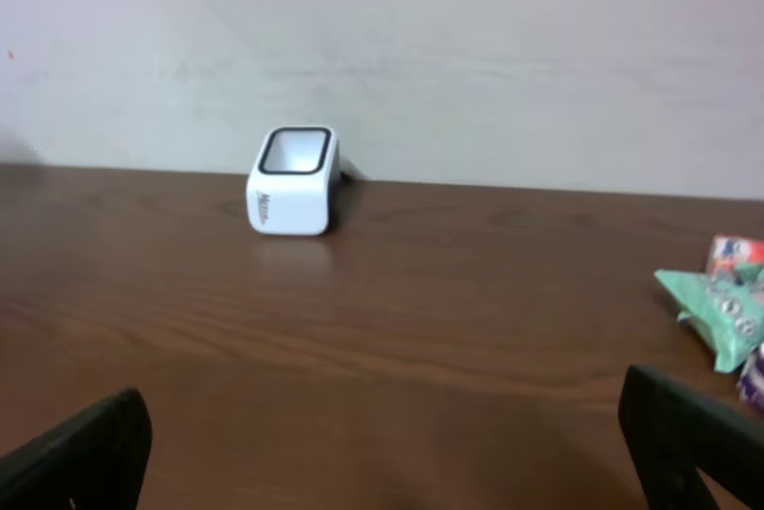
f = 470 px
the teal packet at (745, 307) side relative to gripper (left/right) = Right.
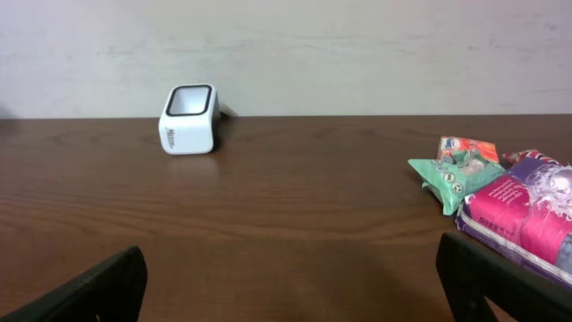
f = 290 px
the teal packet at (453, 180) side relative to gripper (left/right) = Right.
